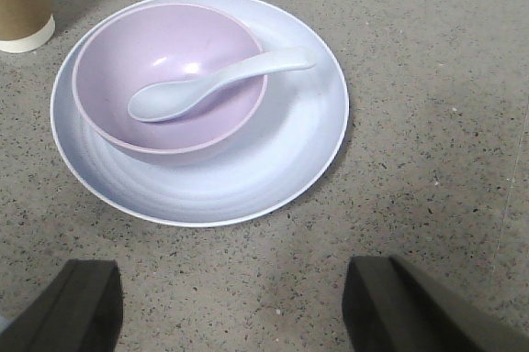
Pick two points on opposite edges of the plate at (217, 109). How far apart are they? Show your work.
Real size ≈ 22.2 cm
Edges: (50, 109), (348, 109)
Size in pixels = 348 - 50 = 298 px
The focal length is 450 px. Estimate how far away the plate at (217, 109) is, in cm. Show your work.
Distance = focal length * real size / size in pixels = 450 * 22.2 / 298 = 33.5 cm
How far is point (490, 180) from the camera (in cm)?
34.7
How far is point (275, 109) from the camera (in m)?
0.369
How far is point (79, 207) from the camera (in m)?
0.332
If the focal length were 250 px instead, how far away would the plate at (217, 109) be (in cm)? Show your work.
Distance = focal length * real size / size in pixels = 250 * 22.2 / 298 = 18.6 cm
